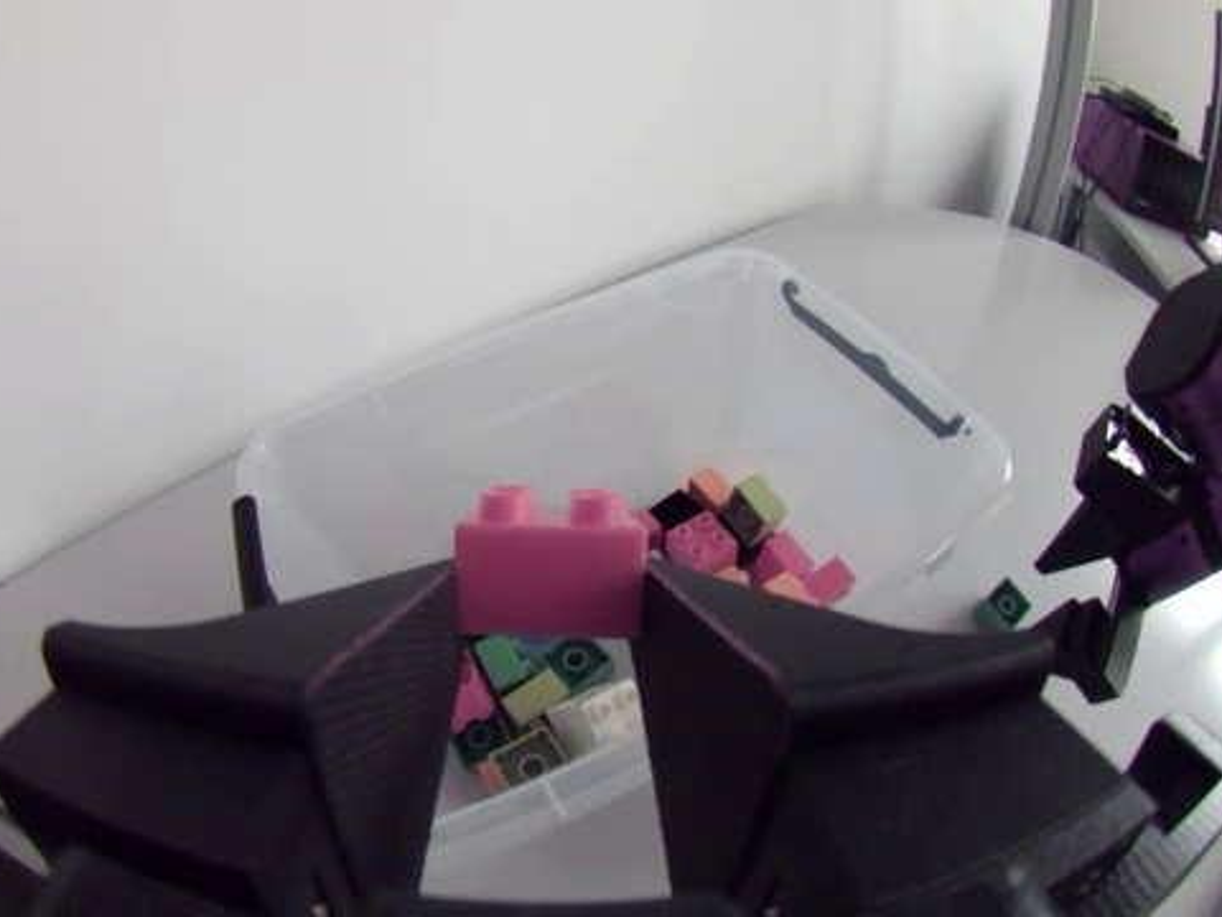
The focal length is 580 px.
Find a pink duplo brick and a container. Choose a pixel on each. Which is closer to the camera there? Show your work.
Pink duplo brick: at (551, 554), depth ≈ 9.5 cm
Container: at (892, 385), depth ≈ 23.2 cm
Comparison: 9.5 < 23.2
Closer to the camera: pink duplo brick
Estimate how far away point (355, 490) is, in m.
0.26
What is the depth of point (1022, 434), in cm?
38.1
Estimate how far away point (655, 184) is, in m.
0.56
